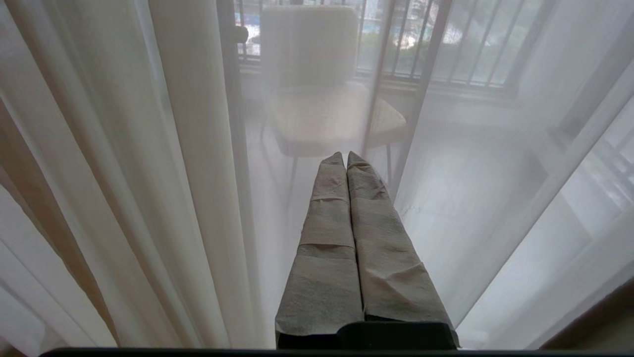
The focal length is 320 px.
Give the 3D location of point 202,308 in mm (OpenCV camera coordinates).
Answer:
(-243, 265, 680)

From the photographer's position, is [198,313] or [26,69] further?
[198,313]

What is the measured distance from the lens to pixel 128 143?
406 millimetres

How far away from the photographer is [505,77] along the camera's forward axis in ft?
1.22

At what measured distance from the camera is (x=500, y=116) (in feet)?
1.33

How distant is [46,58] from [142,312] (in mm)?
473

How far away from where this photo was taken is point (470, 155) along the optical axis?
448 mm

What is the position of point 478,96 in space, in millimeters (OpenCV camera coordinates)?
(194, -104, 388)

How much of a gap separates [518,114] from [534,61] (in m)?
0.07

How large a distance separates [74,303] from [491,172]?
0.71 meters

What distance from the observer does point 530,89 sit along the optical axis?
38.4 cm

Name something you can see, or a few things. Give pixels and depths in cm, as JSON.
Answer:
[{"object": "sheer", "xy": [495, 173], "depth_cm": 46.7}]

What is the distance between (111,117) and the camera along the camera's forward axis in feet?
1.24

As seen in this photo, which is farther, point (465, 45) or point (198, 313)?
point (198, 313)

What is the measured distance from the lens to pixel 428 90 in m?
0.38

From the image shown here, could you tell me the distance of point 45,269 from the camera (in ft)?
1.61

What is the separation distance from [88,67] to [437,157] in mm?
430
